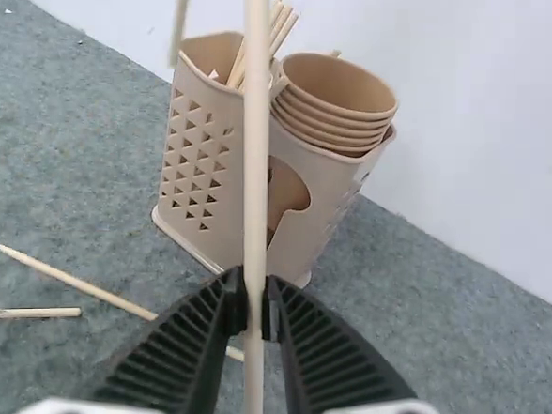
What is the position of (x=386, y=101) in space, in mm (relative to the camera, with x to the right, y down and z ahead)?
(70, -66, 270)

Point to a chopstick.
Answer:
[254,119]

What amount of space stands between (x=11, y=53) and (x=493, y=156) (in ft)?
1.759

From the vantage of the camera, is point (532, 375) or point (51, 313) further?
point (532, 375)

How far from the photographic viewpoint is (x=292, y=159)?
25.4 centimetres

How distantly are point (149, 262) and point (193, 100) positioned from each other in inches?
5.20

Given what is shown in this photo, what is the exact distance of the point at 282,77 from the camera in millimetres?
236

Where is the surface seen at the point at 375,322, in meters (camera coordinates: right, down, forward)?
(0.082, 0.095, 0.355)

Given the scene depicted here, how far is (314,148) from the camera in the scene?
0.244 meters

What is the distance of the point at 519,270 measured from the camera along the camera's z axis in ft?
1.502

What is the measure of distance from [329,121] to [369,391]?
0.175 meters

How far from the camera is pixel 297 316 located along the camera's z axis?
0.364 ft

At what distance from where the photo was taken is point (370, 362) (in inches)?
3.57

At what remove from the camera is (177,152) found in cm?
30.7

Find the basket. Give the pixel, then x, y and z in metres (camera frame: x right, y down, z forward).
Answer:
(209,157), at (-0.045, -0.034, 0.290)

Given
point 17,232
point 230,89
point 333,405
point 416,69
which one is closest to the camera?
point 333,405

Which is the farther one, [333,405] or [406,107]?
[406,107]

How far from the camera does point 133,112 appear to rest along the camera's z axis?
0.478 metres

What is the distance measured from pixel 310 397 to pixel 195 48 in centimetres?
27.6
